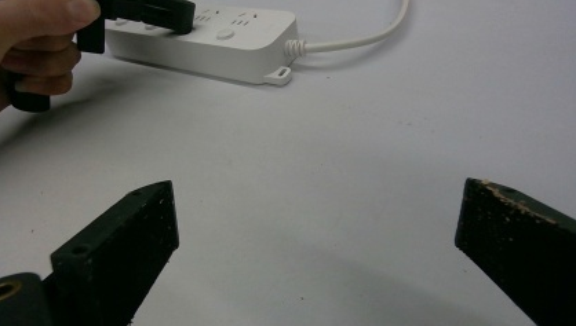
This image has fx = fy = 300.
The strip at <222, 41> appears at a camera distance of nine inches.
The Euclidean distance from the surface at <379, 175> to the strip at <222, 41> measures six inches.
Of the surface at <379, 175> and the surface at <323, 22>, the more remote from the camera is the surface at <323, 22>.
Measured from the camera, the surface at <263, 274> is six inches away.
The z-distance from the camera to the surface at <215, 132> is eight inches.
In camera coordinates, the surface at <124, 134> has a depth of nine inches.
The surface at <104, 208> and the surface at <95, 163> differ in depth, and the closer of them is the surface at <104, 208>.
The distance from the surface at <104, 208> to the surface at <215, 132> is three inches.
